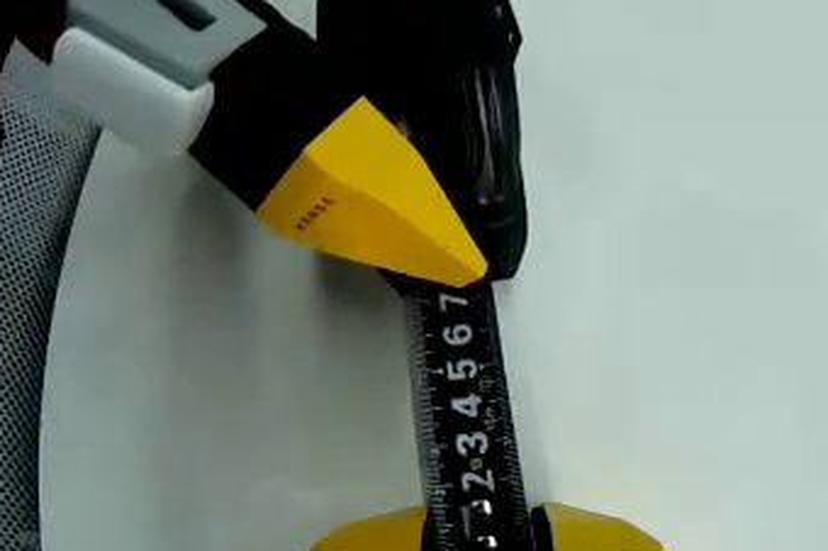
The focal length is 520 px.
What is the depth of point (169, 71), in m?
0.07
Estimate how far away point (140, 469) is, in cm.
13.4
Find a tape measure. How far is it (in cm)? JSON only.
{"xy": [471, 469], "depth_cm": 11.7}
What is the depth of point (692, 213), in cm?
16.2
